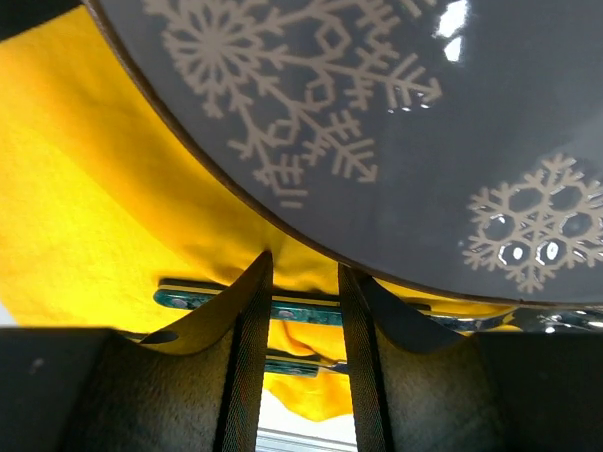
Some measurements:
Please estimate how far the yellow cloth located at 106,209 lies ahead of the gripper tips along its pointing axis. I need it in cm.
About 0.9 cm, forward only.
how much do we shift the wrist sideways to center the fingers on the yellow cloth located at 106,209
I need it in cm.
For the yellow cloth located at 106,209: 7.0 cm to the left.
